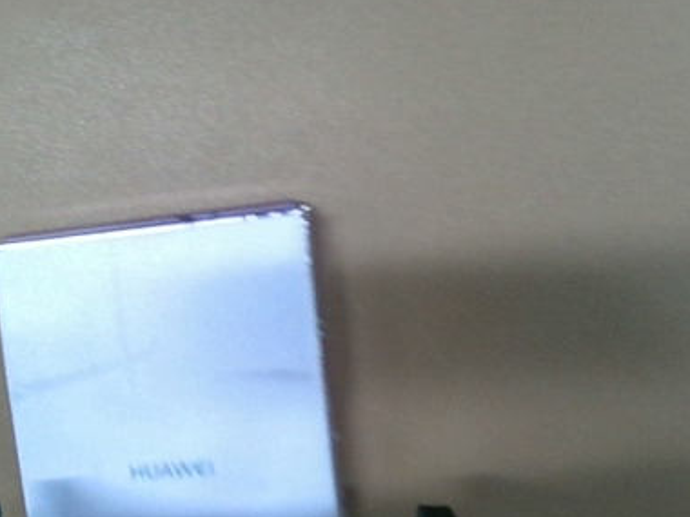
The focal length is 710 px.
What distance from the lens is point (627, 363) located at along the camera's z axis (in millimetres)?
171

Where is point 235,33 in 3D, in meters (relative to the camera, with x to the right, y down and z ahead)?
(-0.027, -0.054, 0.168)

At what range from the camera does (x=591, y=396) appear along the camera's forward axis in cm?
17.2

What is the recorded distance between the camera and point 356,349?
172mm

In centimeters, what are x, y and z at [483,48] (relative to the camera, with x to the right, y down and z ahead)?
(3.2, -4.9, 16.8)

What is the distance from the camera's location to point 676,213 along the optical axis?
0.555 ft

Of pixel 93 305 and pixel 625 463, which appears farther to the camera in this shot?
pixel 625 463

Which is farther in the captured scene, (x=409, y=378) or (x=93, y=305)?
(x=409, y=378)

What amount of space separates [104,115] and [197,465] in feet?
0.29

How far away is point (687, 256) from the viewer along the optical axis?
170 mm

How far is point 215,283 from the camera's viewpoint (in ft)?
0.50

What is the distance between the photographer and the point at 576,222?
0.17 m

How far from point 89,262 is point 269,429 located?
5.5 cm

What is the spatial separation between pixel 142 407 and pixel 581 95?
123mm

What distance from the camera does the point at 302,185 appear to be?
0.17 metres

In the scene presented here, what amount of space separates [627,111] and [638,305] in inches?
1.76

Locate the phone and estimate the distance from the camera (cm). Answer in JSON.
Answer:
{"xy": [169, 394], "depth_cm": 15.4}
